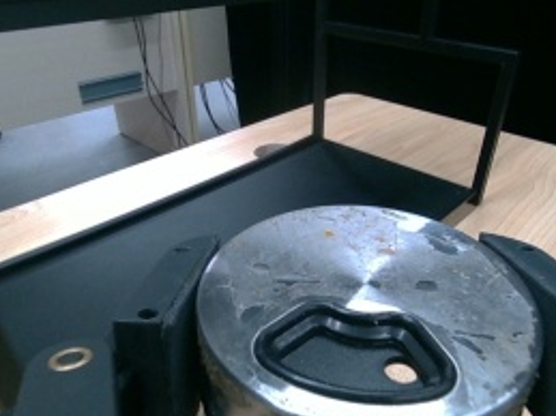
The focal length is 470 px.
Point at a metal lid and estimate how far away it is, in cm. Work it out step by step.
Position in the image: (370, 318)
Edge pixels: (202, 350), (539, 350)
Apparent size = 539 - 202 = 337 px
Actual size ≈ 5.0 cm
Distance = focal length · actual size / apparent size = 470 · 5.0 / 337 = 7.0 cm
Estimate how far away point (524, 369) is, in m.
0.066
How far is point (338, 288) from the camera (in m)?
0.080
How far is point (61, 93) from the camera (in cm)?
144.7
